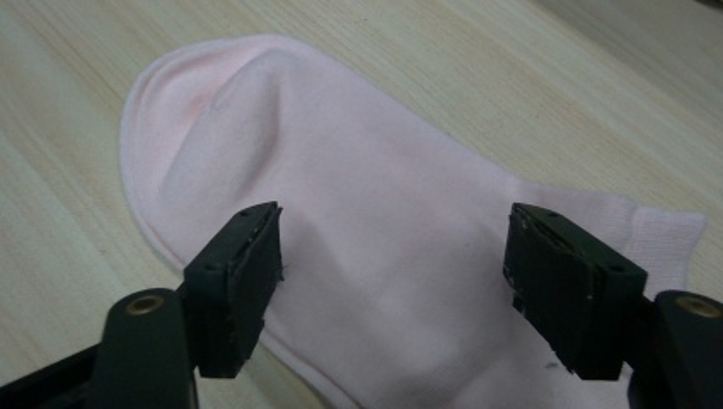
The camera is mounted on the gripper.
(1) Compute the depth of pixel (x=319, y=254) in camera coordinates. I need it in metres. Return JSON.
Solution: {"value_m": 0.114}
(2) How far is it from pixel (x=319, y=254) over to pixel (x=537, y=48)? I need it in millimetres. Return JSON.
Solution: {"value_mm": 109}
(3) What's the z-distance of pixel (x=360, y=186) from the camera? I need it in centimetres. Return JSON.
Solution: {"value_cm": 12.0}
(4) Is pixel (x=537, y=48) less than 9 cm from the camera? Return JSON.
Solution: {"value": false}
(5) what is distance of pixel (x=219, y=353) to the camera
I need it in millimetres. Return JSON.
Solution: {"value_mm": 63}
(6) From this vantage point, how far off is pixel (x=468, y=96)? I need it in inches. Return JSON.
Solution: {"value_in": 5.1}
